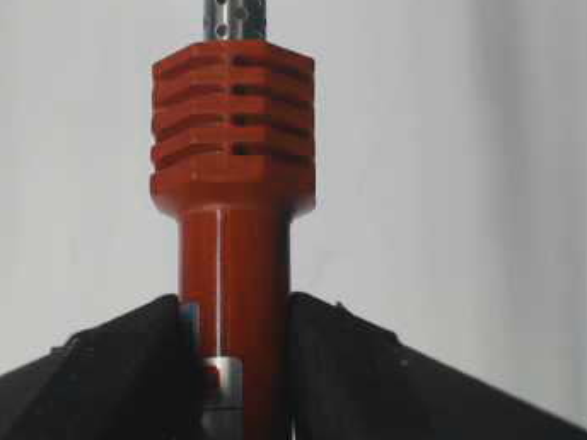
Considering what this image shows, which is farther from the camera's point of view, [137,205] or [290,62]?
[137,205]

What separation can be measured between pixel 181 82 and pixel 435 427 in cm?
8.0

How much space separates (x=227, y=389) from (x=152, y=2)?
171 millimetres

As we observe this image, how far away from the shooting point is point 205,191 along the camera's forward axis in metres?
0.154

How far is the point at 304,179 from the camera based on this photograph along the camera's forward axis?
15.7 centimetres

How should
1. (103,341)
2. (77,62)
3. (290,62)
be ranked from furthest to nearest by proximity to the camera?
(77,62) > (290,62) > (103,341)

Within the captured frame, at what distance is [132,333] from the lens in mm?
129

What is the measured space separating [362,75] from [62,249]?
9.3 cm

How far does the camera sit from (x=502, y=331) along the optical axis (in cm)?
30.6

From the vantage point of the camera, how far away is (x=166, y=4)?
297 millimetres

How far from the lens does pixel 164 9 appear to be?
0.297m

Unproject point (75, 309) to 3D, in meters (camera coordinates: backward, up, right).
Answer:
(-0.290, -0.024, -0.058)

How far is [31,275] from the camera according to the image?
28.9cm

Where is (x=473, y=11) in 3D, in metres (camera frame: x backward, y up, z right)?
(-0.308, 0.057, 0.049)

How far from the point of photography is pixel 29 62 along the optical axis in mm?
291

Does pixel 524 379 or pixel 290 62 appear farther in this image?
pixel 524 379

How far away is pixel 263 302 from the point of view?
0.153 metres

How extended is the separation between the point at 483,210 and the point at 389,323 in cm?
4.0

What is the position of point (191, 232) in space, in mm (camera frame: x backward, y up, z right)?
(-155, -2, -14)

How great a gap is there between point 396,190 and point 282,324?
154mm

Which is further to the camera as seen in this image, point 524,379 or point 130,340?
point 524,379

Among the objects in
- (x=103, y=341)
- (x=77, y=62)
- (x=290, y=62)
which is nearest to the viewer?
(x=103, y=341)

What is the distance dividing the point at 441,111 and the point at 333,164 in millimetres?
33
